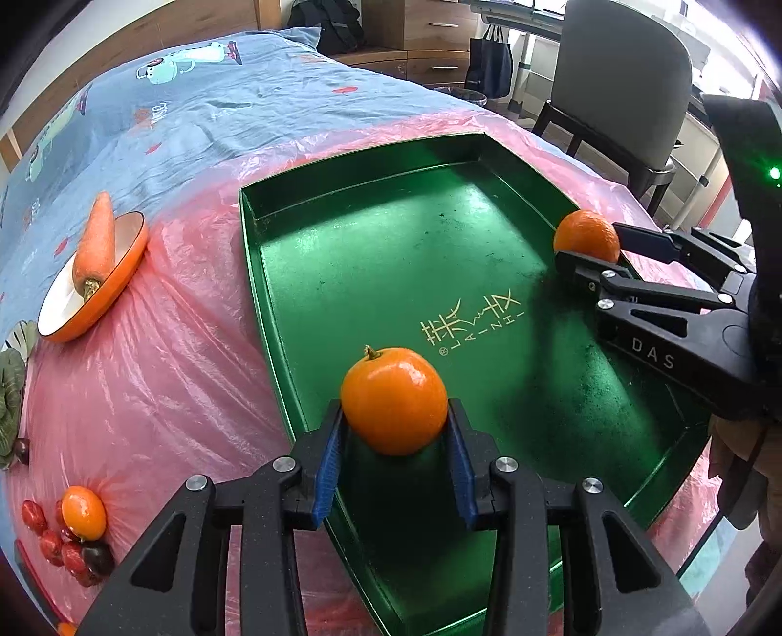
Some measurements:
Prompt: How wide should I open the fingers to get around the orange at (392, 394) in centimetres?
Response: 4.0

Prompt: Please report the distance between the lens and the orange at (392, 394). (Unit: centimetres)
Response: 9.9

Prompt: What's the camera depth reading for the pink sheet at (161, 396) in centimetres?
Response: 13.4

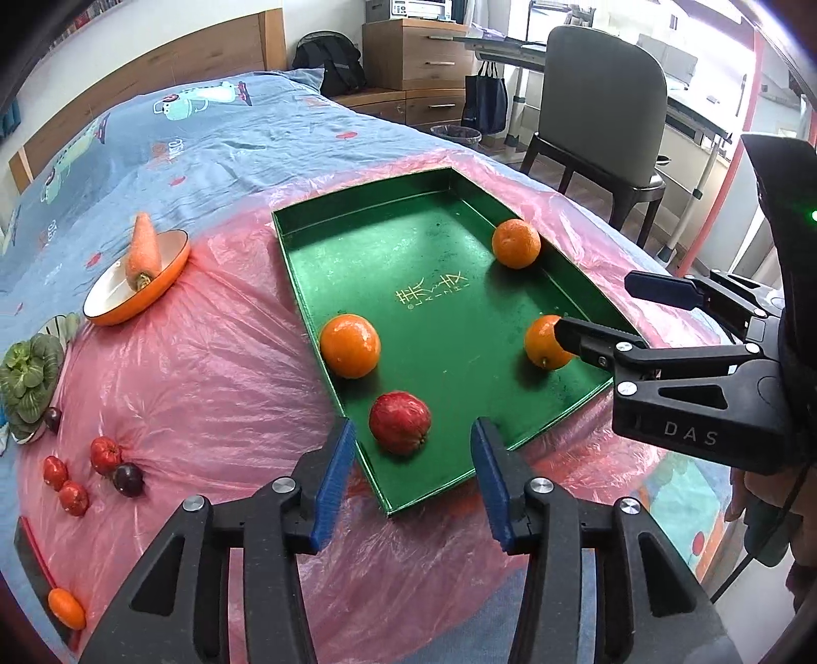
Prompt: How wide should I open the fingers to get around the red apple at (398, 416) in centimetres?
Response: 3.4

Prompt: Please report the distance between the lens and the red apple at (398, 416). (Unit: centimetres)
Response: 16.8

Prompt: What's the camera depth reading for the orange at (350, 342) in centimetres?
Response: 18.9

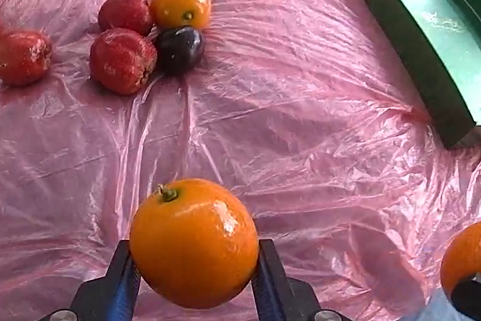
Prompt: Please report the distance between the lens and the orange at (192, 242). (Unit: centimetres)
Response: 9.8

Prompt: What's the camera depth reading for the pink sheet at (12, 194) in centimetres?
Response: 15.2

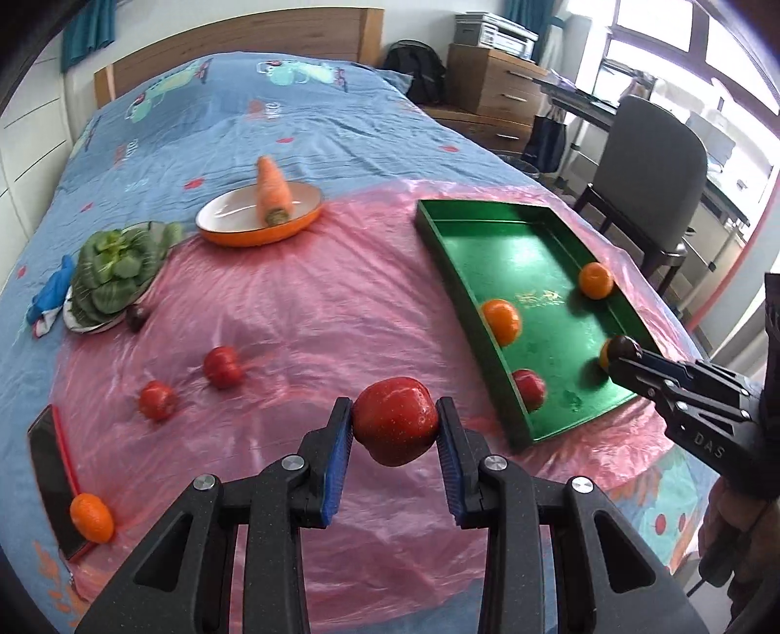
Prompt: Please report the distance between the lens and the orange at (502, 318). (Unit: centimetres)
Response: 23.6

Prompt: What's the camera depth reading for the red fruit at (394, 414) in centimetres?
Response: 9.8

